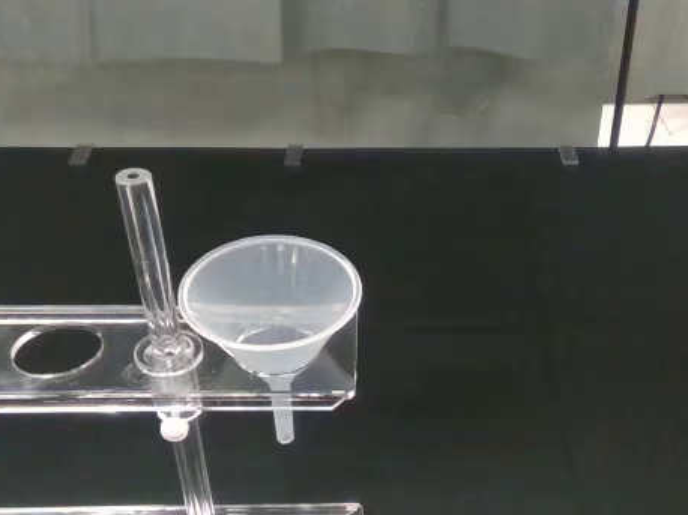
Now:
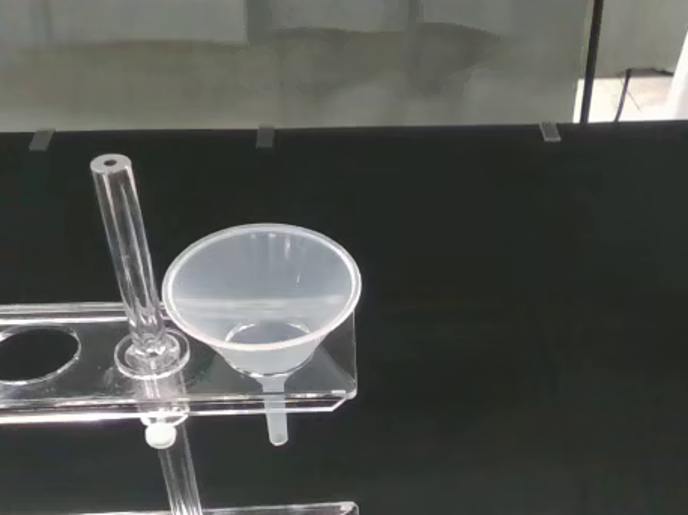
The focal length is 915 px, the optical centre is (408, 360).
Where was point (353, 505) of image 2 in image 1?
[358, 506]
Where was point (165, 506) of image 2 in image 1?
[180, 501]
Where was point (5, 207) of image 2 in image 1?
[44, 218]
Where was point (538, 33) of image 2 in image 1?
[564, 59]
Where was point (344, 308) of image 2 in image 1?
[345, 314]
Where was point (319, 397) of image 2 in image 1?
[320, 396]
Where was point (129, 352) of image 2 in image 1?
[148, 351]
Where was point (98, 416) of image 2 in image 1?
[117, 408]
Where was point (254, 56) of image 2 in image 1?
[287, 77]
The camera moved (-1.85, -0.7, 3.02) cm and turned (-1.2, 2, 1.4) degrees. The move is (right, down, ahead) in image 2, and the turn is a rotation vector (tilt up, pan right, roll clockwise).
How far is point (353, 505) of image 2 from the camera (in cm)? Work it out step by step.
Same point in image 1: (358, 506)
Lens distortion: small
Without the rotation = (358, 506) rotated by (1.2, -2, -1.4) degrees = (329, 488)
Disparity in x = 329 - 353 = -24 px
Pixels from centre = 329 - 408 = -79 px
Depth = (focal length · move right - pixels from centre · move ahead) / disparity = (915 · (-1.85) - (-79) · 3.02) / (-24) = (-1692.75 - (-238.58)) / (-24) = -1454.17 / (-24) = 60.6 cm
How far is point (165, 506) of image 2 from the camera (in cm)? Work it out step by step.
Same point in image 1: (180, 501)
Lens distortion: small
Without the rotation = (180, 501) rotated by (1.2, -2, -1.4) degrees = (150, 489)
Disparity in y = 489 - 506 = -17 px
Pixels from centre = 489 - 360 = 129 px
Depth = (focal length · move down - pixels from centre · move ahead) / disparity = (915 · (-0.7) - 129 · 3.02) / (-17) = (-640.5 - 389.58) / (-17) = -1030.08 / (-17) = 60.6 cm
